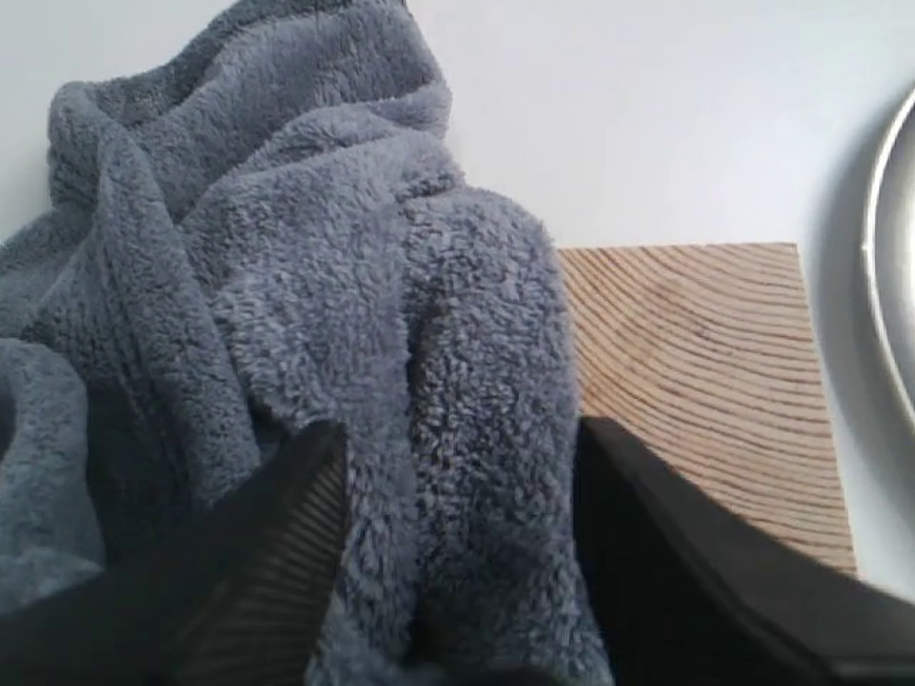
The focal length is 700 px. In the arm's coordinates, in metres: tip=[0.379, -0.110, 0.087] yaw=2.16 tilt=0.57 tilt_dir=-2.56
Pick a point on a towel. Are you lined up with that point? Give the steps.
Towel: at (265, 256)
Spot straight below the gripper: (462, 493)
Error right in the image ≈ -0.046 m
Error up in the image ≈ 0.052 m
Image right, in the arm's axes = (cos(yaw), sin(yaw)) = (cos(2.16), sin(2.16)) = (-0.556, 0.831)
Image up, in the arm's axes = (-sin(yaw), cos(yaw)) = (-0.831, -0.556)
Move = error right * image right + error up * image up = -0.046 * (-0.556, 0.831) + 0.052 * (-0.831, -0.556) = (-0.018, -0.067) m
Target = tip + move = (0.379, -0.110) + (-0.018, -0.067) = (0.361, -0.177) m
Distance to move = sqrt((-0.018)^2 + (-0.067)^2) = 0.069 m
Lined up (within 0.02 m)? 0.069 >= 0.02, so no
